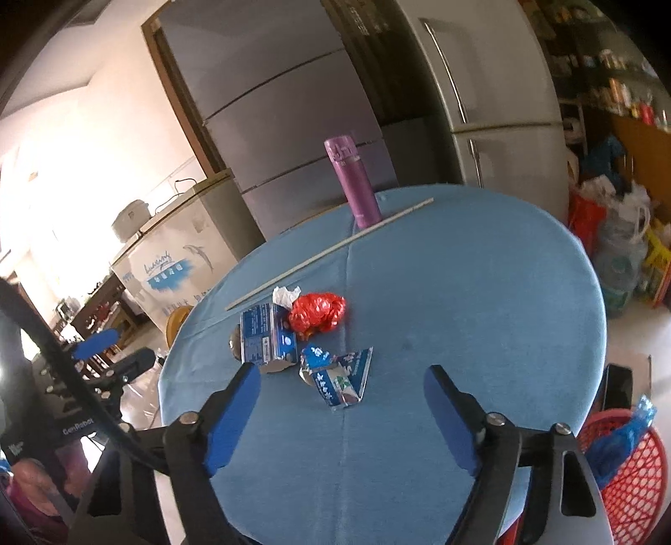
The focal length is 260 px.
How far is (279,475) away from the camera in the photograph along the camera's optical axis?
8.73 inches

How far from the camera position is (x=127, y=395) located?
1.628 meters

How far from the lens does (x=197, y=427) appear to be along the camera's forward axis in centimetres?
6.6

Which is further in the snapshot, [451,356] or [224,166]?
[224,166]

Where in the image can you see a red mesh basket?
(629, 473)

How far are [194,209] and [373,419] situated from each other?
1172 mm

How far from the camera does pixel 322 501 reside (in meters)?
0.187

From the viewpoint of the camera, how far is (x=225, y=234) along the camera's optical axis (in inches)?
44.06

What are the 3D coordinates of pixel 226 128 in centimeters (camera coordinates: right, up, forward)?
(-40.9, 60.3, 72.5)

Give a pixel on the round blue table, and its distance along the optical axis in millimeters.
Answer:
(461,293), 328 millimeters

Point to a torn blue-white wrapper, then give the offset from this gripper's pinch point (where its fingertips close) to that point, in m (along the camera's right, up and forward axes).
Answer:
(339, 375), offset (-0.001, -0.052, 0.149)

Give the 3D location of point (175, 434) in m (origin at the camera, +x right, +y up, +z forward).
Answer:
(-0.052, -0.044, 0.061)

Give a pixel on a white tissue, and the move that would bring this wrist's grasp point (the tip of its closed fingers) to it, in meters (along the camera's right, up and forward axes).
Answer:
(285, 295), offset (-0.091, 0.036, 0.292)

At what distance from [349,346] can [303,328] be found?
0.214 feet

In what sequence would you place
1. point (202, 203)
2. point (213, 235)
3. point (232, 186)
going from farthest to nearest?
point (232, 186) → point (213, 235) → point (202, 203)

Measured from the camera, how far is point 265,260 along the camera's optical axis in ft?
2.262

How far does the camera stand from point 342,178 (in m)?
0.533

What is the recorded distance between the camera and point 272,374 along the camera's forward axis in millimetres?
346

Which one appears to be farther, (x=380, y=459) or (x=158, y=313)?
(x=158, y=313)

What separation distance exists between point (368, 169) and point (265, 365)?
73.4 centimetres

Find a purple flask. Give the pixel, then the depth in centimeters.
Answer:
(352,184), 53.6 centimeters

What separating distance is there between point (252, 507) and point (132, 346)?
330.4cm

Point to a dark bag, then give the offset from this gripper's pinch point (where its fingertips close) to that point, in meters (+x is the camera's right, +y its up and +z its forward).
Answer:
[235, 343], offset (-0.152, -0.033, 0.220)
